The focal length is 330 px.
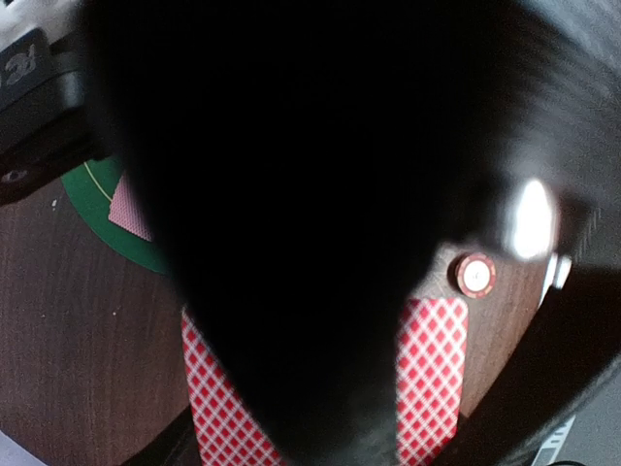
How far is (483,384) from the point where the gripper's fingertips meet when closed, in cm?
26.6

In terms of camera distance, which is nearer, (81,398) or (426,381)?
(426,381)

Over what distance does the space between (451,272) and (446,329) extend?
0.778ft

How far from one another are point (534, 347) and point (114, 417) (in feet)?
1.269

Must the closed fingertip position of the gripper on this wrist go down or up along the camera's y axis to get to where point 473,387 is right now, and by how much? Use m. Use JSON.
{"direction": "down", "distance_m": 0.092}

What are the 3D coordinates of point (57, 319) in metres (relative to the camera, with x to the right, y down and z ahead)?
(-0.287, 0.085, 0.273)

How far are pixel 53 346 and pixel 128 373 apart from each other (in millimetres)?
108

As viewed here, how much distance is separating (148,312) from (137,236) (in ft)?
0.236

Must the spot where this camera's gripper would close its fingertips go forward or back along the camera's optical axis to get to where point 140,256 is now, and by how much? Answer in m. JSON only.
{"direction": "forward", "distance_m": 0.180}

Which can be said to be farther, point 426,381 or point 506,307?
point 506,307

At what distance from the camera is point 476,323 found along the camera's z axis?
28.1cm

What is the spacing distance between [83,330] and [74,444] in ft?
0.541

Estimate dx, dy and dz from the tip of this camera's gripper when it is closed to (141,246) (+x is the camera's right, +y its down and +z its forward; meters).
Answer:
(-0.167, -0.050, 0.181)

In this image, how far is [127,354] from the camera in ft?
0.900

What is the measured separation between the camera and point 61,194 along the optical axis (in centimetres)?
27.5

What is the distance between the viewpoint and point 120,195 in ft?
0.891

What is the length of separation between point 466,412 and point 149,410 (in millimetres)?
323

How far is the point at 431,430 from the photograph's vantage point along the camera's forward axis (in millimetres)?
65

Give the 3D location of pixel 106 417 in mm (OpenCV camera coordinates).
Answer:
(-235, 193, 272)

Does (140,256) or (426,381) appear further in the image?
(140,256)

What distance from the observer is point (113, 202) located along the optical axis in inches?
10.72

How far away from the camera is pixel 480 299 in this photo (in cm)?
28.1

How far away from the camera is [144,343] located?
0.275 metres

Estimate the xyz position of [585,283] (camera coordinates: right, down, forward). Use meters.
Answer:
(0.041, 0.006, 0.039)

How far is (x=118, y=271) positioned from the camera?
10.84 inches
